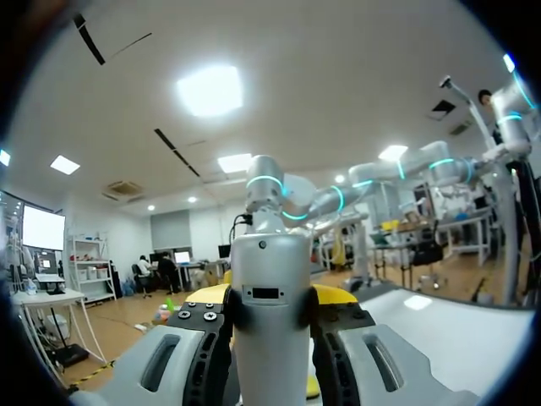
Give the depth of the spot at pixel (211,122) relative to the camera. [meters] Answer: 2.046m or so.
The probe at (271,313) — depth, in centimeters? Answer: Roughly 8.5cm from the viewpoint.
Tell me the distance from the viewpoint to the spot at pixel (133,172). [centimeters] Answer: It's roughly 256.1cm from the lens.
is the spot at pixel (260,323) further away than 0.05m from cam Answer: yes
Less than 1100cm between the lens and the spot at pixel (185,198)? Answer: yes
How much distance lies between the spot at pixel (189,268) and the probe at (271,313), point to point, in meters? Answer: Estimated: 5.009m.
